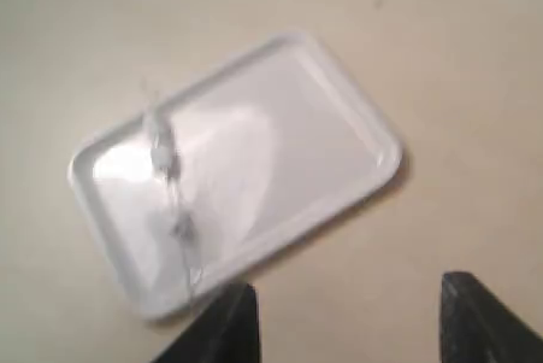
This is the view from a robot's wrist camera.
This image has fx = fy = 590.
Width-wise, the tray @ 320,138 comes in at 10.0 inches.
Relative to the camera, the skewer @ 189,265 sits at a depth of 19.0 inches.
